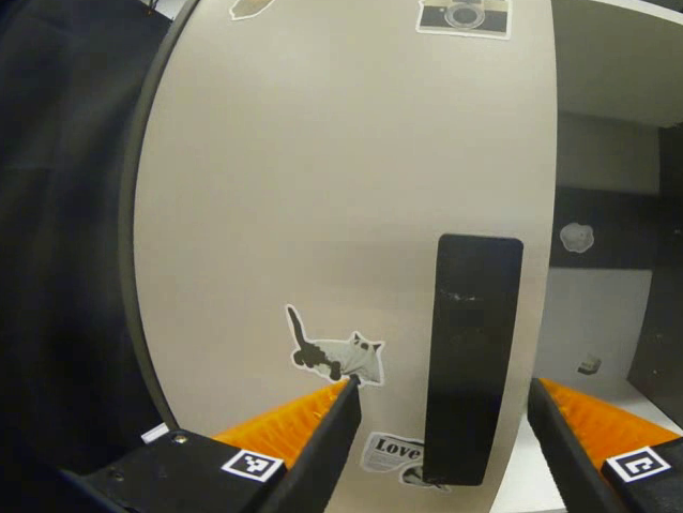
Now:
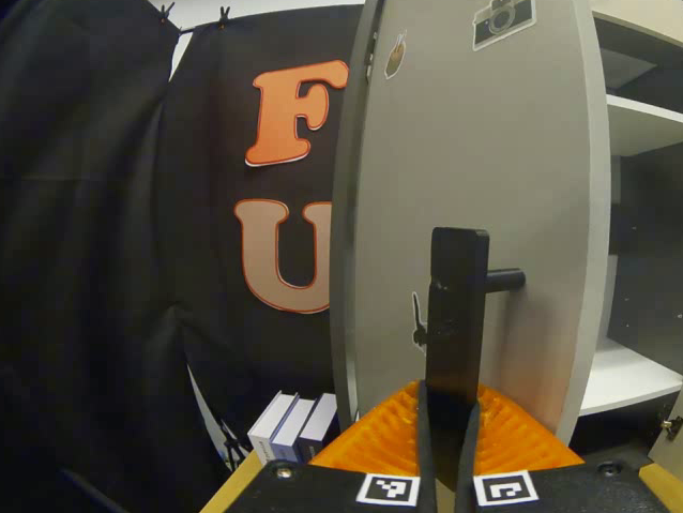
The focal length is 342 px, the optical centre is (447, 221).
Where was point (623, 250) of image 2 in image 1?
[660, 263]
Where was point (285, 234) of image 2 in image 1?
hidden
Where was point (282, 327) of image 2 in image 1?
hidden
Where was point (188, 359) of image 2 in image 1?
hidden
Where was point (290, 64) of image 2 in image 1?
hidden
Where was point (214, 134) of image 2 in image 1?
hidden
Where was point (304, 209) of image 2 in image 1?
hidden
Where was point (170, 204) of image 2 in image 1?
hidden
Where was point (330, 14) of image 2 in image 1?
out of view
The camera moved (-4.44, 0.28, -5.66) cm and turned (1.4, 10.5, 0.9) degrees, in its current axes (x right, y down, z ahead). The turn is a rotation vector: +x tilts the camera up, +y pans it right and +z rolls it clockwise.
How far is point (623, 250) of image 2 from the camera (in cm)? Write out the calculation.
Same point in image 1: (660, 263)
Lens distortion: too large to triangulate
Estimated depth ≈ 21.6 cm
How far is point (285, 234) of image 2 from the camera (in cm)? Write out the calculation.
Same point in image 1: hidden, so can't triangulate
Estimated depth ≈ 25.3 cm
